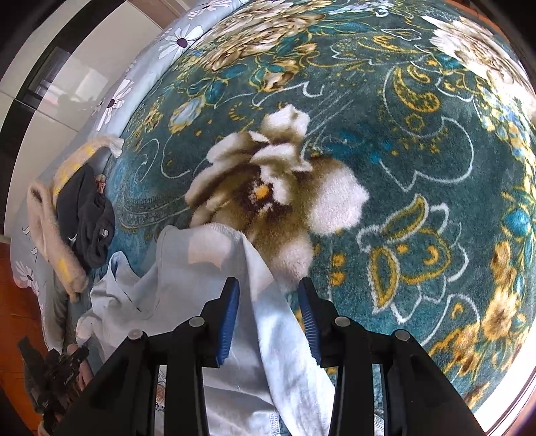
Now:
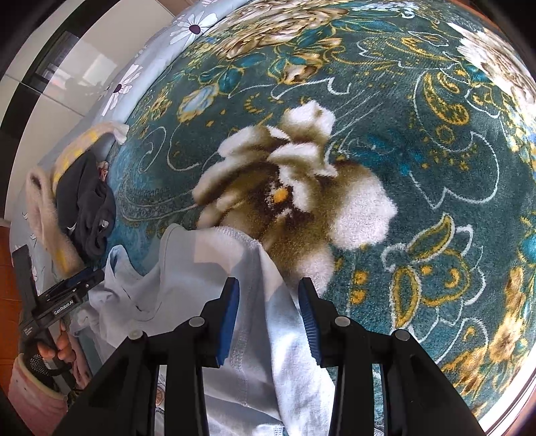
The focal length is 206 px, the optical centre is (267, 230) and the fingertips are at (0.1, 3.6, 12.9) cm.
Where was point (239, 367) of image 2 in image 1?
[231, 352]
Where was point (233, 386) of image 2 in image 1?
[227, 372]
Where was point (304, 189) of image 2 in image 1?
[282, 185]
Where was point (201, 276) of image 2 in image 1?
[194, 271]
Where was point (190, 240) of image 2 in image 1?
[184, 241]
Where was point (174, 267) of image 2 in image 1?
[169, 266]
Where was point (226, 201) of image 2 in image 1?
[215, 201]
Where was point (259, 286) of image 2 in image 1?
[246, 275]
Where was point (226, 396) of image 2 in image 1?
[221, 384]
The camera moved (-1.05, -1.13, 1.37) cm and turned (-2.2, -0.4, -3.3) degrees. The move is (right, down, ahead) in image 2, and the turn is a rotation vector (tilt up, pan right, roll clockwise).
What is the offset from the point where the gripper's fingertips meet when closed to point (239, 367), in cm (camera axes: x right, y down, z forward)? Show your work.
In image 1: (231, 352)
Lens distortion: too large to triangulate
Estimated depth: about 11.4 cm
Right of the camera: about -1.8 cm
Down from the camera: about 9.1 cm
From the fingertips = (right, down, depth) - fingertips = (-1.8, 9.1, 11.4) - (0.1, 3.6, 12.9) = (-1.9, 5.5, -1.5) cm
If I closed now, would that point be between the fingertips? no
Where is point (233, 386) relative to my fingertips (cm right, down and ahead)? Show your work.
In image 1: (227, 372)
Lens distortion: too large to triangulate
Estimated depth: about 11.2 cm
Right of the camera: about -2.4 cm
Down from the camera: about 10.9 cm
From the fingertips = (right, down, depth) - fingertips = (-2.4, 10.9, 11.2) - (0.1, 3.6, 12.9) = (-2.5, 7.3, -1.7) cm
If I closed now, would that point be between the fingertips? no
